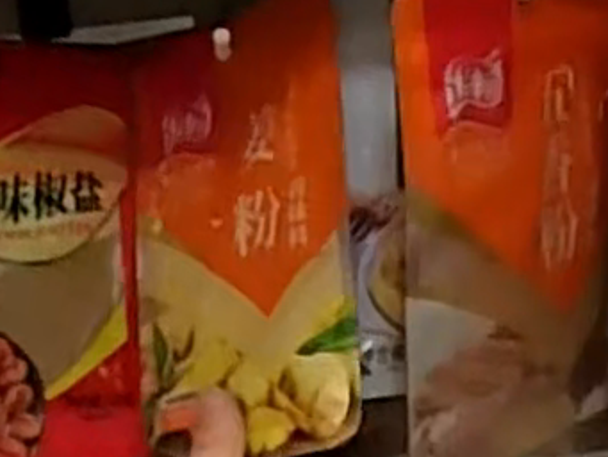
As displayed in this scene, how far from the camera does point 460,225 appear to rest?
0.422 meters

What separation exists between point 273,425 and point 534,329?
0.107 m

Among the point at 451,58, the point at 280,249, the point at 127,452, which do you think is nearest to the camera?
the point at 451,58

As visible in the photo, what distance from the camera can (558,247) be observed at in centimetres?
45.9

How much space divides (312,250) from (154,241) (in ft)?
0.328

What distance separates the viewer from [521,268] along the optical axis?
448mm

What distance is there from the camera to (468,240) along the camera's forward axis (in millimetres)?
425

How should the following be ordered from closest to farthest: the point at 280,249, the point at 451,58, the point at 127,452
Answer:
the point at 451,58, the point at 280,249, the point at 127,452

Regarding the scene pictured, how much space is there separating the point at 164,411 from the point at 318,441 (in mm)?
89

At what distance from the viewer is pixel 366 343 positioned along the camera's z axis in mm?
476

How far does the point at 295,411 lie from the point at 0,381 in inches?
5.12

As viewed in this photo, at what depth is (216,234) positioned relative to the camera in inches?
19.10

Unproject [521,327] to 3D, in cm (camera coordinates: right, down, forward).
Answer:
(8.3, 3.8, 45.4)

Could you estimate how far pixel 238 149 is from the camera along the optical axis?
48.6 cm

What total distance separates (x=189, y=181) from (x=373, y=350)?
10.9 cm

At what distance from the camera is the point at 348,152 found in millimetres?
459

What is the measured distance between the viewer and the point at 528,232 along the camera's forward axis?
44.6 cm

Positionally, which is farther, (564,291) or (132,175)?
(132,175)

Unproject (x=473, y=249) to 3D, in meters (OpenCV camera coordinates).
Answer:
(0.061, 0.007, 0.429)

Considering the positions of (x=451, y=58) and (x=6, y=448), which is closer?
(x=451, y=58)

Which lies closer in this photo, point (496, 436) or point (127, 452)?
point (496, 436)

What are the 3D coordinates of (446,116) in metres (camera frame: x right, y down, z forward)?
(0.049, -0.038, 0.406)

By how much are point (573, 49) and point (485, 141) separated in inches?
2.40
